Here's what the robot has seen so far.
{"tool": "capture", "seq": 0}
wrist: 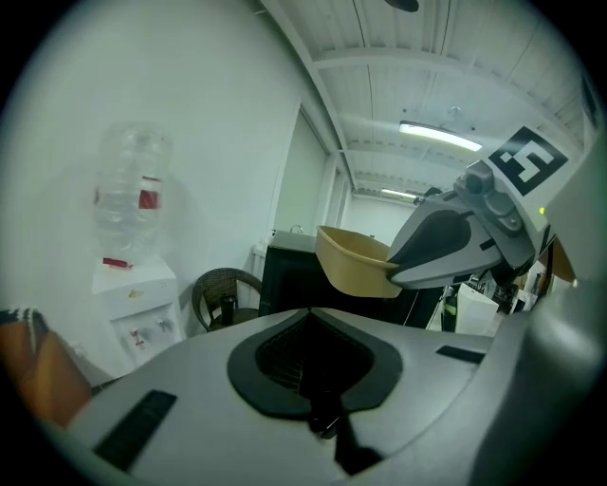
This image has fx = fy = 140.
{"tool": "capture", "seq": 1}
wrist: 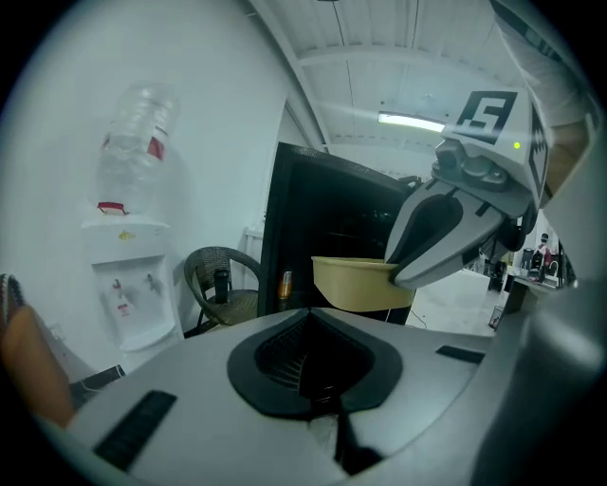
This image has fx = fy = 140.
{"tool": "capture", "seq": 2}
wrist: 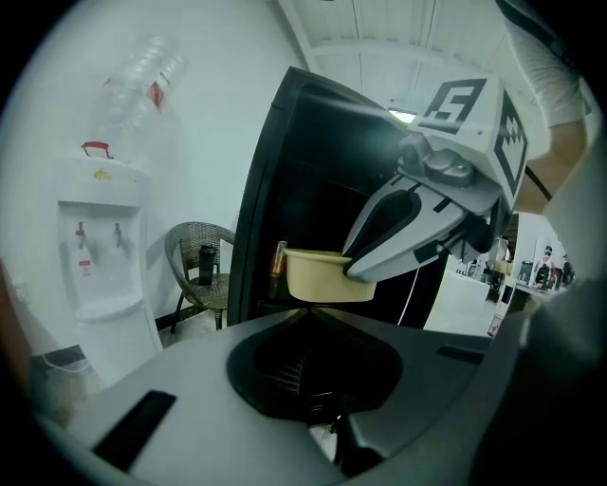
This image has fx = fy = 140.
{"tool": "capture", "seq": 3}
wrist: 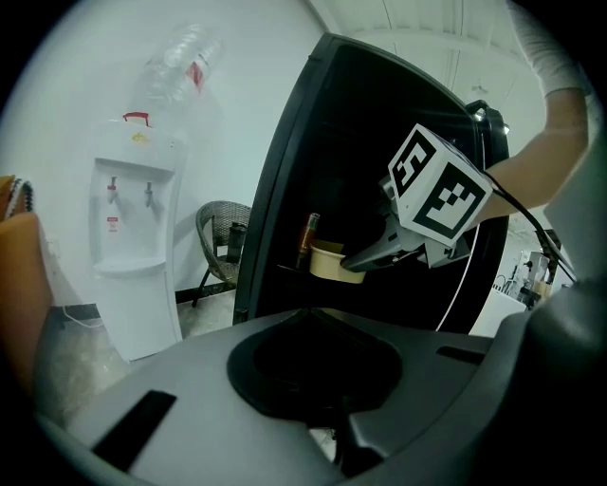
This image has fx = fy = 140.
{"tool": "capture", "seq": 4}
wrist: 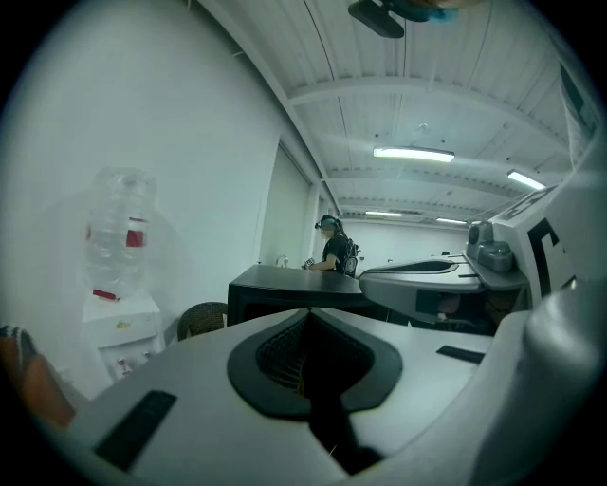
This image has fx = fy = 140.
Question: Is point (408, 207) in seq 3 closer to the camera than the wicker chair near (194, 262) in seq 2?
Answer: Yes

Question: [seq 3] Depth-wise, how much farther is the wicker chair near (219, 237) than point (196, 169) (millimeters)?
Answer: 159

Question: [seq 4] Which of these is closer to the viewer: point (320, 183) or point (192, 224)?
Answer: point (192, 224)

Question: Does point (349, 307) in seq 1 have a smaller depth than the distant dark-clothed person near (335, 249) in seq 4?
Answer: Yes

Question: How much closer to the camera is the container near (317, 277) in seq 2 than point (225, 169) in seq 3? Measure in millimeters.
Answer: 589

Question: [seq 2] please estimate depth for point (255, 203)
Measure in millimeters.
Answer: 184

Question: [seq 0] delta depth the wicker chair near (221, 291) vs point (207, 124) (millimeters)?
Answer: 330

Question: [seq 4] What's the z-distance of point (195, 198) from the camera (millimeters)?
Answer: 734

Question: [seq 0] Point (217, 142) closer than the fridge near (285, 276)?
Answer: No

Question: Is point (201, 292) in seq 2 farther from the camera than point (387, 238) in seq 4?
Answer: No

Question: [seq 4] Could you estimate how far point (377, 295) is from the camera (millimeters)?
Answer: 111

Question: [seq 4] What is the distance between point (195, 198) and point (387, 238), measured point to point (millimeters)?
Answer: 4548

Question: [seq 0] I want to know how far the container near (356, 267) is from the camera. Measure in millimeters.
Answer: 136

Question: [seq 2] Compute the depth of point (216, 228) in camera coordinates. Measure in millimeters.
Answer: 850

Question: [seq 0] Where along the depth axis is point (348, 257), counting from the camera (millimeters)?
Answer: 139

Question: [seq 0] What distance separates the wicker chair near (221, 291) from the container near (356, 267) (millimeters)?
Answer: 1034

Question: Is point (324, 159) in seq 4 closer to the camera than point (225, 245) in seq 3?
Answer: No

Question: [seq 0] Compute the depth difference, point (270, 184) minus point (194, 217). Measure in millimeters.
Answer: 496

